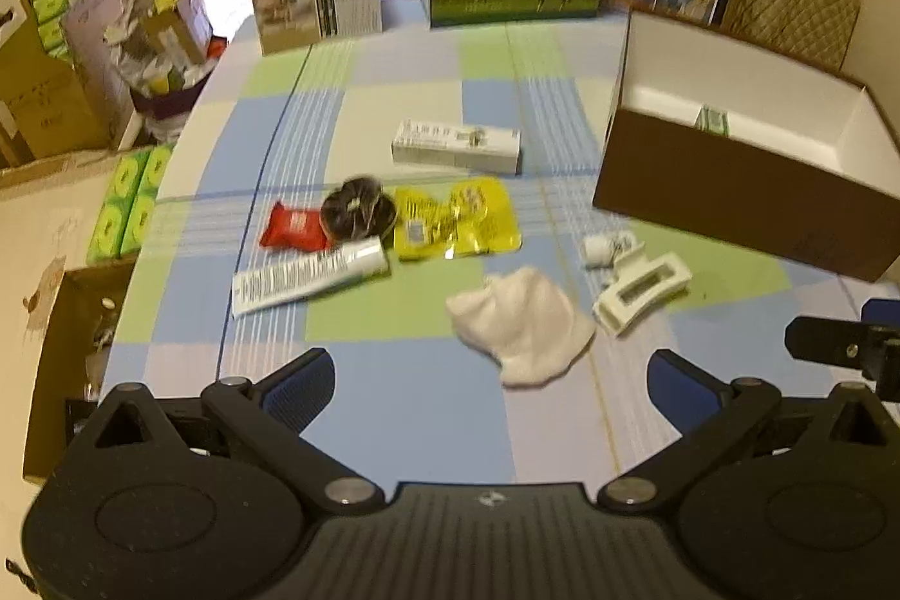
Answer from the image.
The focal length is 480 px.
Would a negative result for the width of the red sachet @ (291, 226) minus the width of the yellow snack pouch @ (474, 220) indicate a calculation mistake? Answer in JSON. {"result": "no"}
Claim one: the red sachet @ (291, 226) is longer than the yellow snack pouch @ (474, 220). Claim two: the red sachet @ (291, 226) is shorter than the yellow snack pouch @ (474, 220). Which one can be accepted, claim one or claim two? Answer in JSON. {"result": "claim two"}
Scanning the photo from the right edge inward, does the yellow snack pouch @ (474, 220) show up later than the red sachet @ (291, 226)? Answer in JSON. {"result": "no"}
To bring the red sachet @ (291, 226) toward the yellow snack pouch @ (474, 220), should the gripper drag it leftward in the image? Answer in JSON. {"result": "no"}
